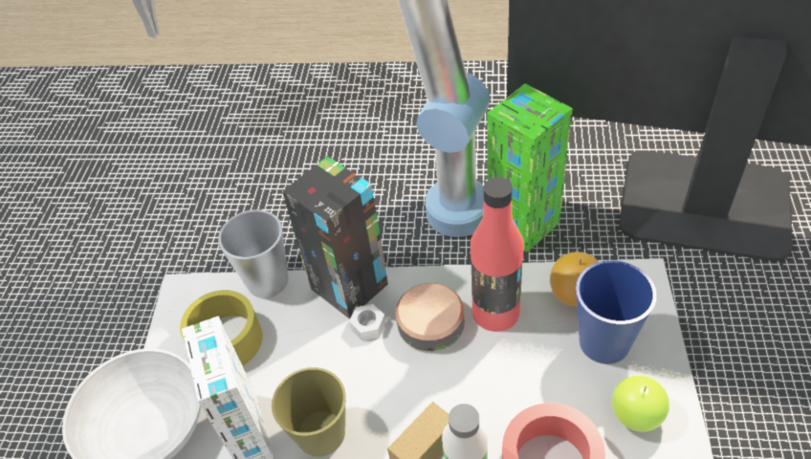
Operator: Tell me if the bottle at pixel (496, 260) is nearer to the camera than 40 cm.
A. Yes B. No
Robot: B
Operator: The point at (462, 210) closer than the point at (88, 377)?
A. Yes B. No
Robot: B
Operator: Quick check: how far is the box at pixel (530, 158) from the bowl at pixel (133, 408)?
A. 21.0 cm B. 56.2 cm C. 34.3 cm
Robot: B
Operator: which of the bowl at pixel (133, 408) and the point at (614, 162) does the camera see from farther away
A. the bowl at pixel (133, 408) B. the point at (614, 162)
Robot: B
